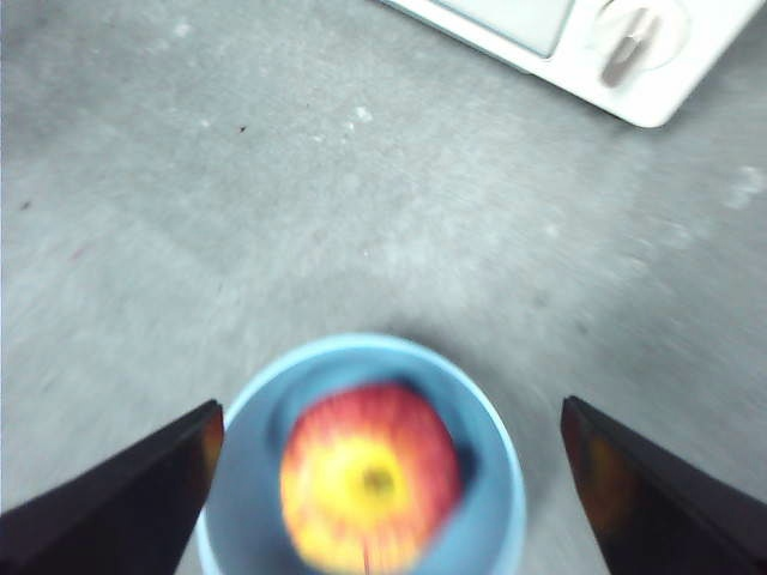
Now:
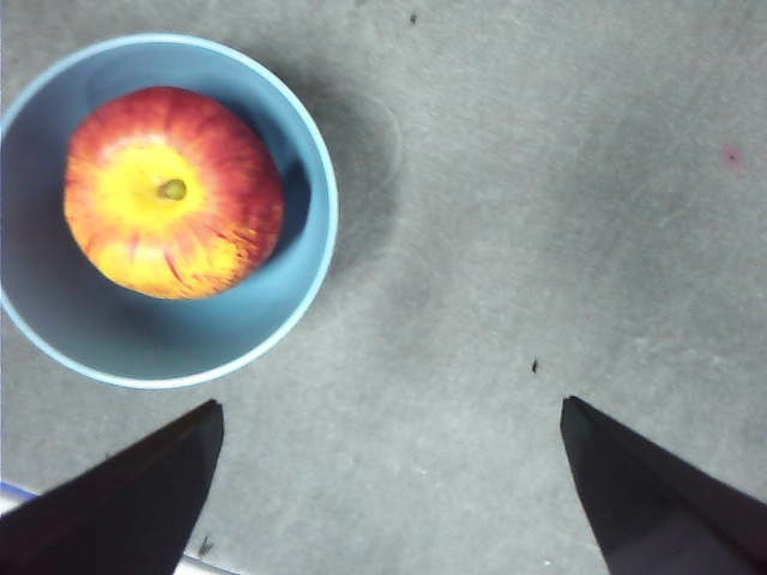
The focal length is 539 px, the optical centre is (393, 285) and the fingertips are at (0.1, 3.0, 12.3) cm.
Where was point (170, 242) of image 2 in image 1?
[371, 532]
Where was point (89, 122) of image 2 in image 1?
[301, 424]
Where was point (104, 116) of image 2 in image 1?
[316, 419]
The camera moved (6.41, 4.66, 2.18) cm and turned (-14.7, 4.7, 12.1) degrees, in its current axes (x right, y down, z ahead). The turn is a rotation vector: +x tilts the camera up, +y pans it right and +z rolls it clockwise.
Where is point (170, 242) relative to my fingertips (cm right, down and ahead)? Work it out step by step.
In image 1: (371, 532)
Lens distortion: small
Corrected for the turn = (371, 532) rotated by (14.7, -4.7, -12.1) degrees = (365, 384)
Parallax in x = 365 − 170 = 195 px
Pixels from centre = 365 − 393 = -28 px
Depth = (focal length × move right − pixels from centre × move ahead) ÷ parallax = (539 × 6.41 − (-28) × 2.18) ÷ 195 = (3454.99 − (-61.04)) ÷ 195 = 3516.03 ÷ 195 = 18.0 cm
Right of the camera = (x − centre x) × depth ÷ focal length = (170 − 393) × 18.0 ÷ 539 = -7.4 cm
Down from the camera = (y − centre y) × depth ÷ focal length = (242 − 285) × 18.0 ÷ 539 = -1.4 cm
From the fingertips = (right, down, depth) − fingertips = (-7.4, -1.4, 18.0) − (0.1, 3.0, 12.3) = (-7.5, -4.4, 5.7) cm
Would the fingertips close on that exact spot? no
